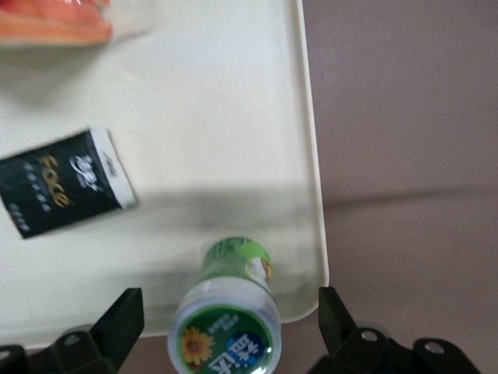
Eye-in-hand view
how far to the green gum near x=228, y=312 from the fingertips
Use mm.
Approx. 20 millimeters.
